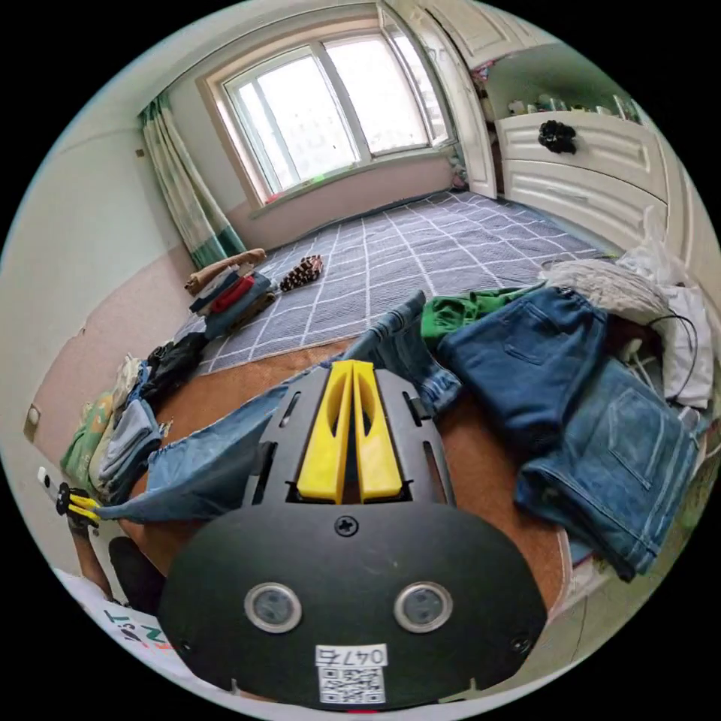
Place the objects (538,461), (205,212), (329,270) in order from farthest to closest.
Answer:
1. (205,212)
2. (329,270)
3. (538,461)

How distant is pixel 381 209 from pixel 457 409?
261.2cm

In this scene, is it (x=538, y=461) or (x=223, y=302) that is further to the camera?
(x=223, y=302)

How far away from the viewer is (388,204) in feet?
6.937

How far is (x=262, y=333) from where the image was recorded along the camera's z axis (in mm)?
1018

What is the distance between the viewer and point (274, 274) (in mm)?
1687

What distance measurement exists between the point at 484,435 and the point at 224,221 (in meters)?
3.216

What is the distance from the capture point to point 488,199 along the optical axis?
1.427 m

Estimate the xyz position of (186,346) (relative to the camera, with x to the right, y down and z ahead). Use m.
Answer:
(-1.129, -0.142, 1.074)

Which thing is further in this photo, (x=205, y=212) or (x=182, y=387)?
(x=205, y=212)

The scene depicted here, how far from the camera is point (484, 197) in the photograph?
148.7cm

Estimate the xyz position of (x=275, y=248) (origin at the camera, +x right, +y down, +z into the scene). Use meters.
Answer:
(-1.208, -1.650, 2.495)

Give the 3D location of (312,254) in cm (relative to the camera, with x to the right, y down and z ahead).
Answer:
(-46.2, -102.9, 171.8)

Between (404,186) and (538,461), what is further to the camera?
(404,186)

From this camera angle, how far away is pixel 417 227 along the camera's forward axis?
1428mm

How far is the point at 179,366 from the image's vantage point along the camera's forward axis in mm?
941

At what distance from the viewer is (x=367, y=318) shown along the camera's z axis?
0.828m

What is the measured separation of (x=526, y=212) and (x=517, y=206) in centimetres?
16.5

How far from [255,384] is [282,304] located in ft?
1.962

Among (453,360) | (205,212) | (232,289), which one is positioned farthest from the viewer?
(205,212)

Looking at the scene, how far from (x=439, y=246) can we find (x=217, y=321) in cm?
137.0

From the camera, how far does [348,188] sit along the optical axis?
6.595ft

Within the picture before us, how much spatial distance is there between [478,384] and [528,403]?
0.112m
